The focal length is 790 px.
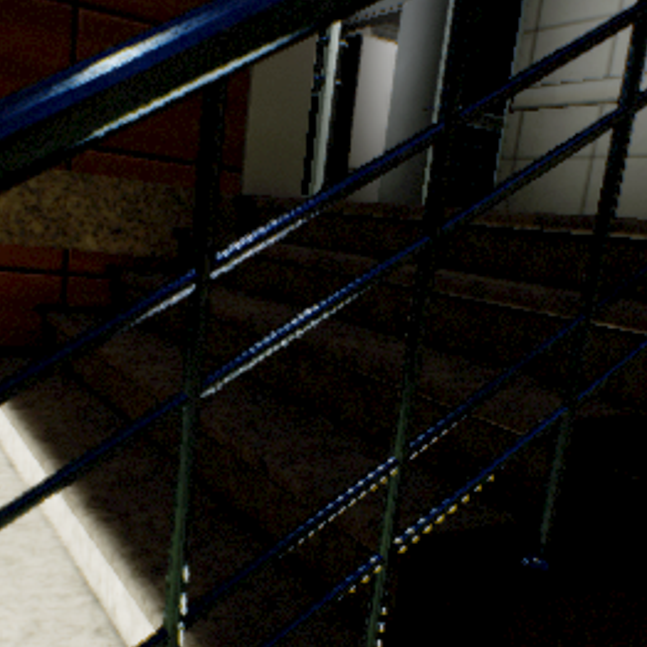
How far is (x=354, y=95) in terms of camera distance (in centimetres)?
975

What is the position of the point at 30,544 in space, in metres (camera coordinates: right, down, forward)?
(-0.67, 0.51, 1.75)

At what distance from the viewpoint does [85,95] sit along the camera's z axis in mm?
667

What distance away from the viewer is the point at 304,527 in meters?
0.87

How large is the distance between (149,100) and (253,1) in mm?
130

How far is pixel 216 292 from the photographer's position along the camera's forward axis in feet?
8.80

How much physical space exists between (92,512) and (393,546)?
816 mm

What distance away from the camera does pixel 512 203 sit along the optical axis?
674 centimetres

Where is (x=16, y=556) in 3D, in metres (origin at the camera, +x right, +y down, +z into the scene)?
(-0.68, 0.52, 1.68)

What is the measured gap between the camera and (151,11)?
130 inches

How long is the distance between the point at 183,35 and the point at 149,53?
0.11ft

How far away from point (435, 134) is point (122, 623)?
3.43 ft

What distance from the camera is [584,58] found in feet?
20.3

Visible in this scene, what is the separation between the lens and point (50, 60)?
313 cm

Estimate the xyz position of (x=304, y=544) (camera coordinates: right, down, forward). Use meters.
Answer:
(-0.03, 0.40, 1.38)

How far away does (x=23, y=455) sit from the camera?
7.20 feet
